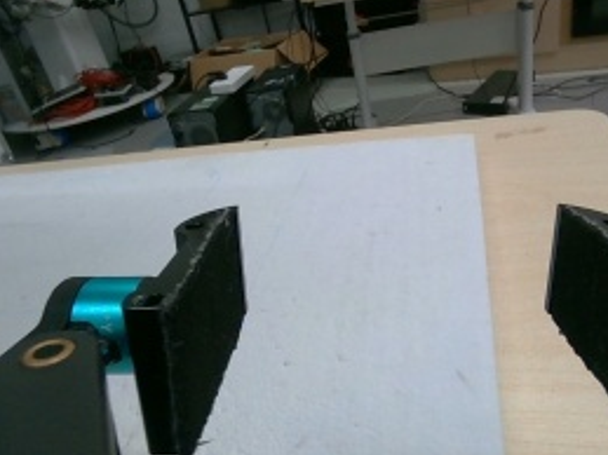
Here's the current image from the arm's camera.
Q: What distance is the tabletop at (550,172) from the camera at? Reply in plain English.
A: Measured from the camera, the tabletop at (550,172) is 36.0 cm away.
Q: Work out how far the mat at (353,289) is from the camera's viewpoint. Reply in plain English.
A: The camera is separated from the mat at (353,289) by 26.1 cm.
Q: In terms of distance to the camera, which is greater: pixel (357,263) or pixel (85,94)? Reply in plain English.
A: Seen from the camera, of pixel (357,263) and pixel (85,94) the further one is pixel (85,94).
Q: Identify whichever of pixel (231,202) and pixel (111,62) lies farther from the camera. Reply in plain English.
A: Ranking pixel (231,202) and pixel (111,62) by depth, the farther comes out as pixel (111,62).
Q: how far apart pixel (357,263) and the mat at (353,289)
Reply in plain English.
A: The segment joining pixel (357,263) and the mat at (353,289) has a length of 2.3 cm.
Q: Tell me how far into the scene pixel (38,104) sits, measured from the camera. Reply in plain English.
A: From the viewpoint of this photo, pixel (38,104) is 302.7 cm away.
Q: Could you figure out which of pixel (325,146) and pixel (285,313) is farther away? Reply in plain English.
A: Of pixel (325,146) and pixel (285,313), the one sitting further away is pixel (325,146).
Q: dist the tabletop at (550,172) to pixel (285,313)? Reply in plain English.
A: distance from the tabletop at (550,172) to pixel (285,313) is roughly 23.1 cm
